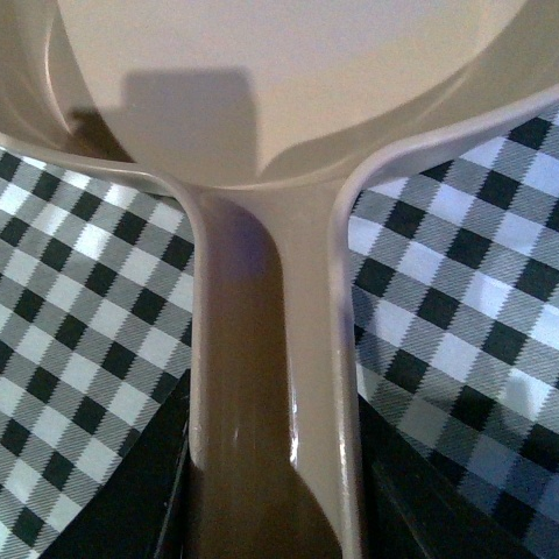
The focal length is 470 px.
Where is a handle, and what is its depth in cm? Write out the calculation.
Location: (274, 419)
Endpoints: (192, 375), (354, 371)
Size in pixels = sqrt((354 - 192)**2 + (375 - 371)**2) = 162 px
Real size ~ 2.8 cm
Depth = focal length * real size / size in pixels = 470 * 2.8 / 162 = 8.1 cm
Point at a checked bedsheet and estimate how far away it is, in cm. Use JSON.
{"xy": [21, 288], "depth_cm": 16.5}
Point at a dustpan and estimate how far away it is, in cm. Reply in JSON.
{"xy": [259, 113], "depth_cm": 15.9}
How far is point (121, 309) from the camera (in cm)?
15.4
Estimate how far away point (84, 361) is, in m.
0.154
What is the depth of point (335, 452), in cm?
7.5
